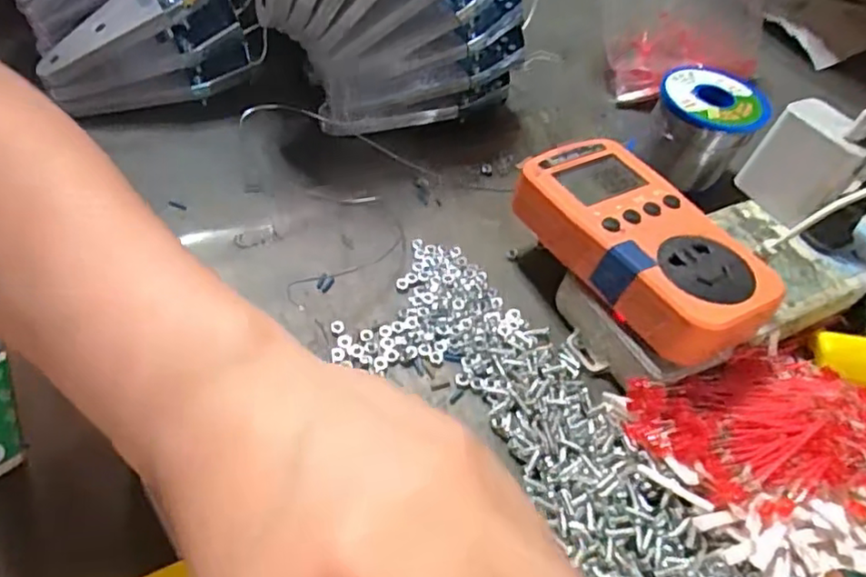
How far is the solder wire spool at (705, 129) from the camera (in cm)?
41.5
